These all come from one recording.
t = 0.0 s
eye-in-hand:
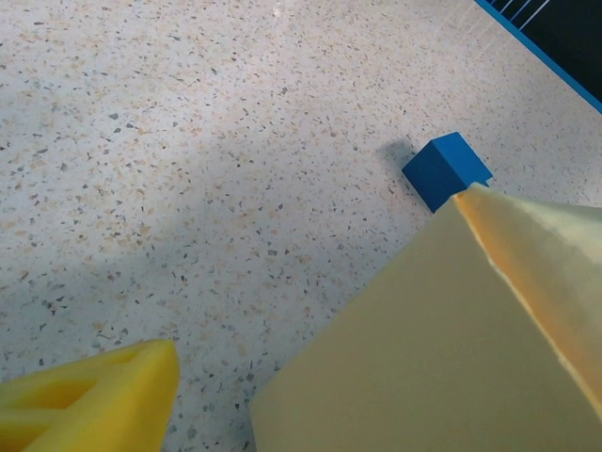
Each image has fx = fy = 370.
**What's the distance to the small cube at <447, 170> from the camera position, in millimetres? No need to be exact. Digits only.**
226

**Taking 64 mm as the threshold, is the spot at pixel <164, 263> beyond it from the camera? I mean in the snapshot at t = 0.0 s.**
yes

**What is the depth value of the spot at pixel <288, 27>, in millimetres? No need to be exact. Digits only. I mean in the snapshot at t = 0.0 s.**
282

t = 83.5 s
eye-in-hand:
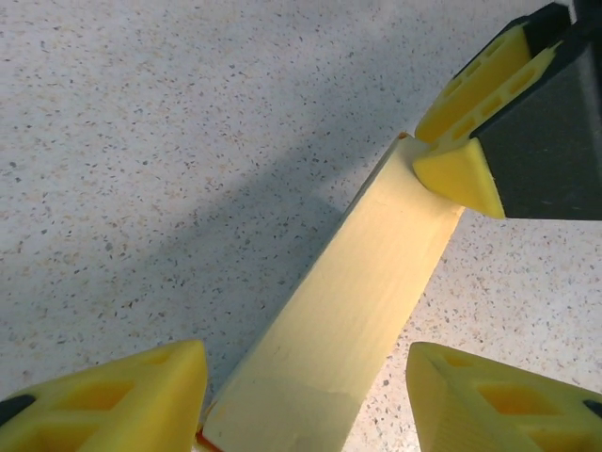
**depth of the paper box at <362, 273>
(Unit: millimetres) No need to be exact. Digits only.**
140

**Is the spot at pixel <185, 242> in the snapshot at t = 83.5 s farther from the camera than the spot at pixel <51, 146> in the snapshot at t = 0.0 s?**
yes

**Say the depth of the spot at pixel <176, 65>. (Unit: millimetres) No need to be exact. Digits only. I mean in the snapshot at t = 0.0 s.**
218

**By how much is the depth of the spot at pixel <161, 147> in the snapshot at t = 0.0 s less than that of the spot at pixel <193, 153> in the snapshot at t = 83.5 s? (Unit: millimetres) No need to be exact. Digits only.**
75

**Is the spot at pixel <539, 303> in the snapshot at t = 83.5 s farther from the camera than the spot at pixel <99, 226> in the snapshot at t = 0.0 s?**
yes

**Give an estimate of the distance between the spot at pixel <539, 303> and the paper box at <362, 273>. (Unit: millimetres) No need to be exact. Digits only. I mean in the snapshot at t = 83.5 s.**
206

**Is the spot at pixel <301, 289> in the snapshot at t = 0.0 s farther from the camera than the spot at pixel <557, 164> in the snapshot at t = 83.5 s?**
yes

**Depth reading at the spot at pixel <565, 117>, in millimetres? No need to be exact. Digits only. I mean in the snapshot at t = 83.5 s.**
110

